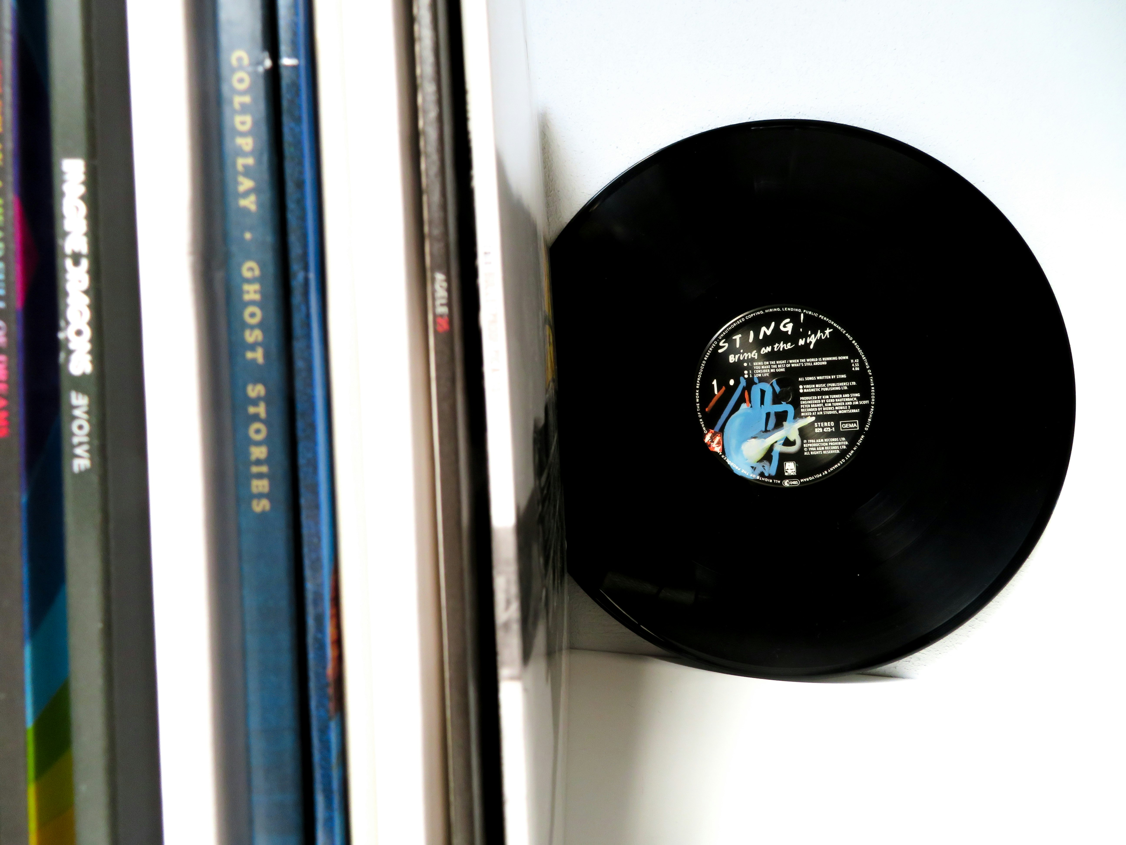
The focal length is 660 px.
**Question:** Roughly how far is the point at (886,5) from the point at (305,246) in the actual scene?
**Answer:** Roughly 38.7 cm.

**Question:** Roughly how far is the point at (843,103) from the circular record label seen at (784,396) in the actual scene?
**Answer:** Roughly 17.6 cm.

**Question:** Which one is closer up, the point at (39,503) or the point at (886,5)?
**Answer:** The point at (39,503).

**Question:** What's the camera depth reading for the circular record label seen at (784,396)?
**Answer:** Roughly 37.7 cm.

